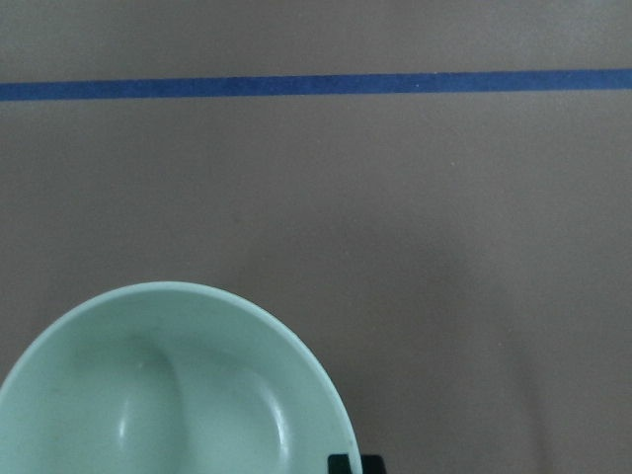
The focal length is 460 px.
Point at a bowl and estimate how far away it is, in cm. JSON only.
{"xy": [163, 377], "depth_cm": 19.2}
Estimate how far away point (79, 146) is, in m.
0.23
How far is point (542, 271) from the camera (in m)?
0.20
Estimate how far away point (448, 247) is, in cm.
20.4
